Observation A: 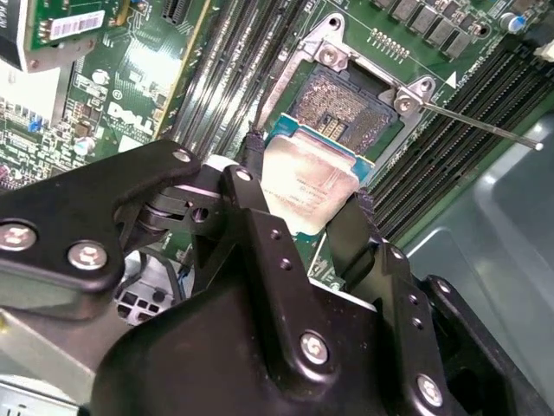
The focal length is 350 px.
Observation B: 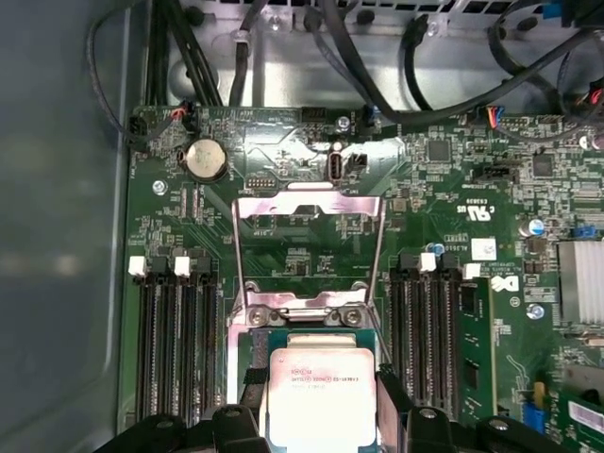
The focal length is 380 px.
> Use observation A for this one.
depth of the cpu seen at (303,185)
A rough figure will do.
6 in.
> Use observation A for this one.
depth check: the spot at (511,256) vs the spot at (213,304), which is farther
The spot at (511,256), I'd say.
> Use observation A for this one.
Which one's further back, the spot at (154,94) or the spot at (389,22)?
The spot at (154,94) sits farther back.
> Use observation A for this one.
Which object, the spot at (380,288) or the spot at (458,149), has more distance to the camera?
The spot at (458,149) is more distant.
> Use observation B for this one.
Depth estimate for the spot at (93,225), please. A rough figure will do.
That's 6 in.
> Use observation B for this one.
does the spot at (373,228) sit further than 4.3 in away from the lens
yes
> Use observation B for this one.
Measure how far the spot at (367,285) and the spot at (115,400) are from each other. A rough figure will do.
Around 5 in, point to point.
